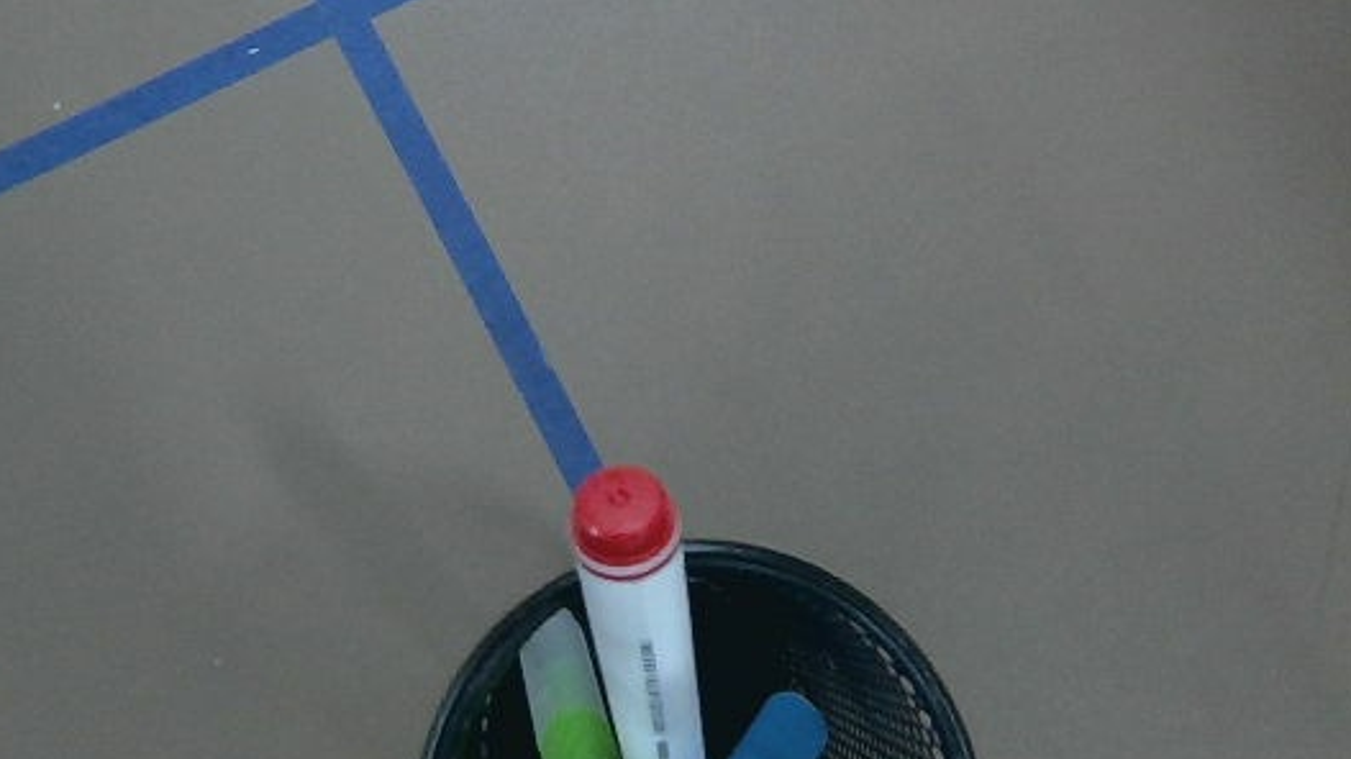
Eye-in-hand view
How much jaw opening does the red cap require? About 0.6 in
